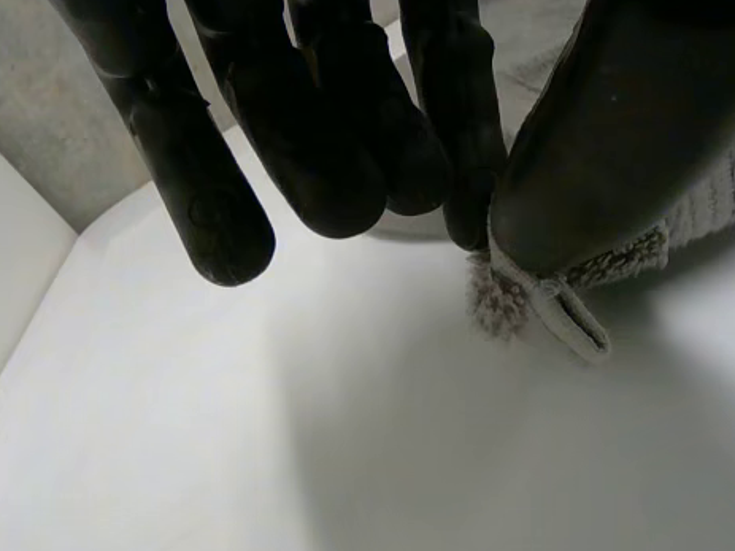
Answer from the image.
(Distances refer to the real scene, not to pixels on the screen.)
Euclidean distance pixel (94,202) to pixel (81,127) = 77 mm
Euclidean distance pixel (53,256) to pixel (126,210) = 75 mm
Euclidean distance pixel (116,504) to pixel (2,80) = 522 mm
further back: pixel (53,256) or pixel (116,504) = pixel (53,256)
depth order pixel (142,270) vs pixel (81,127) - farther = pixel (81,127)
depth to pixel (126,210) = 608 mm
